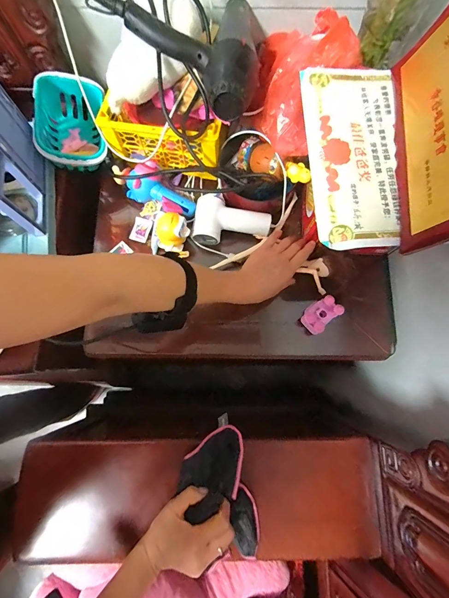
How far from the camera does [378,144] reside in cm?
43.7

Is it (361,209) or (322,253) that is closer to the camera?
(361,209)

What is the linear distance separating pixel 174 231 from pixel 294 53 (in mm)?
334

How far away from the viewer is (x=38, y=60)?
56.1cm

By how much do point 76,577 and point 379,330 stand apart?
2.624 feet

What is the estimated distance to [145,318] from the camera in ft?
1.300

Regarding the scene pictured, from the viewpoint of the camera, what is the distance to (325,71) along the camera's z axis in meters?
0.456

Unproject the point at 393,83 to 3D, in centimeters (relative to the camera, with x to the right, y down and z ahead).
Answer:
(26.2, -33.3, 45.2)

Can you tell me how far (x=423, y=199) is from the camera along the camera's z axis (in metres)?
0.369

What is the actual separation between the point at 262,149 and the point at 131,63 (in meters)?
0.258

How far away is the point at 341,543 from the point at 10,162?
2.585 feet

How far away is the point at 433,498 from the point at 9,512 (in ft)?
2.189

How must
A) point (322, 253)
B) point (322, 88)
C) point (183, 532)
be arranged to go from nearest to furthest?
1. point (183, 532)
2. point (322, 88)
3. point (322, 253)

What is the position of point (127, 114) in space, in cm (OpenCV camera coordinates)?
(-18.1, -34.8, 54.9)

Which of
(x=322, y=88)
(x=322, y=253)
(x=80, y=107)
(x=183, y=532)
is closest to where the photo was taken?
(x=183, y=532)

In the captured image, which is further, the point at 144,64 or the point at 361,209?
the point at 144,64

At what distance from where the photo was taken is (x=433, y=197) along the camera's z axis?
1.173 ft

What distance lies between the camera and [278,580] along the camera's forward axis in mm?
602

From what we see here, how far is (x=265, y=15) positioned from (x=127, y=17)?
0.296m

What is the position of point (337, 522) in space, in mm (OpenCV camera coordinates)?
(179, 355, 463)

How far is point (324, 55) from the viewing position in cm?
45.1

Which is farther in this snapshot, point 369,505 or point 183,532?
point 369,505

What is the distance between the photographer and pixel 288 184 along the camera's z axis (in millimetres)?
558
